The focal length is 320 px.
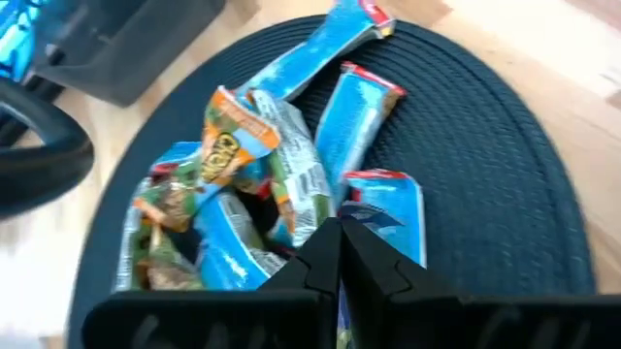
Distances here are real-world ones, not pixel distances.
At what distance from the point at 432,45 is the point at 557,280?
0.145 metres

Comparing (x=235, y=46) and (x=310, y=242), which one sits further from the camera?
(x=235, y=46)

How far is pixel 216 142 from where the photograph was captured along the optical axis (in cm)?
18.7

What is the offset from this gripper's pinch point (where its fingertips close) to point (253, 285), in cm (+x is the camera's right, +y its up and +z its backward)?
(-4.1, -3.8, -5.6)

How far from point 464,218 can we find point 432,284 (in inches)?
4.27

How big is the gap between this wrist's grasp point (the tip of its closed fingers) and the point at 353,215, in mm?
50

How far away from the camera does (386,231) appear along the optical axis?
15.3cm

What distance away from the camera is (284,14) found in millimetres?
277

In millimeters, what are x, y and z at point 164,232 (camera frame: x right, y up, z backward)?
(-107, -39, -227)

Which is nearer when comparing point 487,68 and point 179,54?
point 487,68

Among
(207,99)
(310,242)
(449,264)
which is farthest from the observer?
(207,99)

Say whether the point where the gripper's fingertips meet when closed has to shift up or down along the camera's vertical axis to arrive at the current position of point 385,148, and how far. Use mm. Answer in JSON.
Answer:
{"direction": "up", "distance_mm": 37}

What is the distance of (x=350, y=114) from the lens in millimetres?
179

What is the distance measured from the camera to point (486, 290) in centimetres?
14.2

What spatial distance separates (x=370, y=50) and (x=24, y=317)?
41.6 centimetres

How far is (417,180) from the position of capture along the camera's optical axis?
173 mm

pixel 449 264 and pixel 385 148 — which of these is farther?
pixel 385 148

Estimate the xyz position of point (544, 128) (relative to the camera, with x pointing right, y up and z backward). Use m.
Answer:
(0.116, 0.025, -0.155)

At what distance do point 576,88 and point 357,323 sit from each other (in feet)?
0.531

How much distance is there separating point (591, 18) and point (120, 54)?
0.370 metres

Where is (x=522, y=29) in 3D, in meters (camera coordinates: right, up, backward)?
(0.119, 0.084, -0.176)

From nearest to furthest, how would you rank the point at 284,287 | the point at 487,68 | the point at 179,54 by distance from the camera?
the point at 284,287 < the point at 487,68 < the point at 179,54

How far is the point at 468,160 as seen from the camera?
16.4 centimetres

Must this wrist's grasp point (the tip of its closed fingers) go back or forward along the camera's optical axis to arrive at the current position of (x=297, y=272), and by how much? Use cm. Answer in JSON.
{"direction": "back", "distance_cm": 4.4}

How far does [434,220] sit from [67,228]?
0.370 m

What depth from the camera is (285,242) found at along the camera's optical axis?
0.574ft

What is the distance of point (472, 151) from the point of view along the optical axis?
0.164 m
